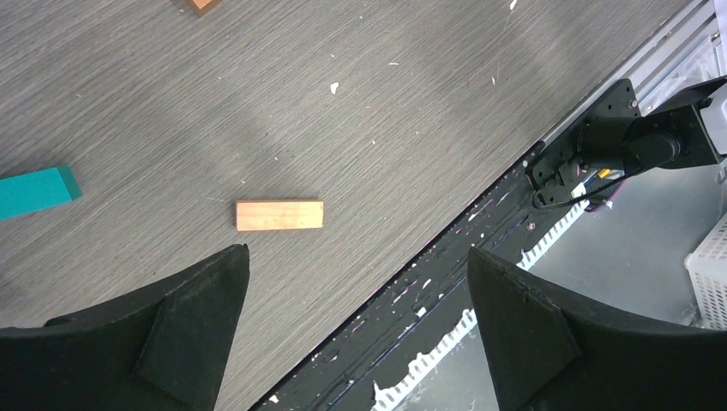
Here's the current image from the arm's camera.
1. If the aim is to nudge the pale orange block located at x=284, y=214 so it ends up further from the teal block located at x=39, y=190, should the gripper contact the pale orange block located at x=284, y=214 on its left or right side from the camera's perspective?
Left.
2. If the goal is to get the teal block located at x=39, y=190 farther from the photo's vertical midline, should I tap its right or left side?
Right.
